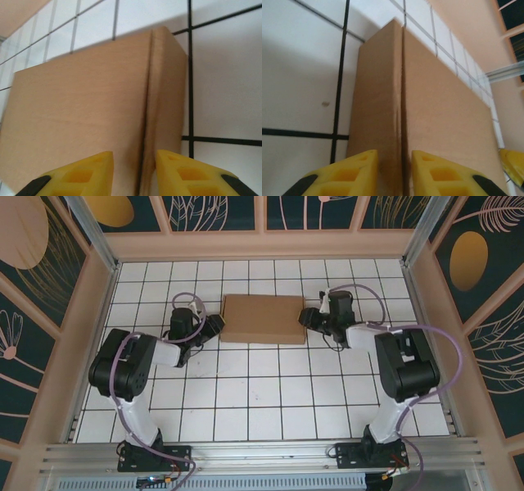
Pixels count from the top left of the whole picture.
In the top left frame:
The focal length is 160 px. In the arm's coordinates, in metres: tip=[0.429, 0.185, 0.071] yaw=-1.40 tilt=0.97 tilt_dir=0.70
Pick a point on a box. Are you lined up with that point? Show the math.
Box: at (81, 106)
Spot straight below the gripper: (139, 159)
Gap right in the image ≈ -0.057 m
Gap up in the image ≈ 0.043 m
Image right, in the arm's axes = (cos(yaw), sin(yaw)) = (cos(-1.40), sin(-1.40)) = (0.170, -0.985)
Image up, in the arm's axes = (-sin(yaw), cos(yaw)) = (0.985, 0.170)
Move = gap right × image right + gap up × image up = -0.057 × (0.170, -0.985) + 0.043 × (0.985, 0.170) = (0.033, 0.063) m
Goal = tip + move = (0.429, 0.185) + (0.033, 0.063) = (0.462, 0.248) m
Length of the move = √(0.033² + 0.063²) = 0.071 m
Lined up (within 0.02 m)? 0.071 ≥ 0.02, so no
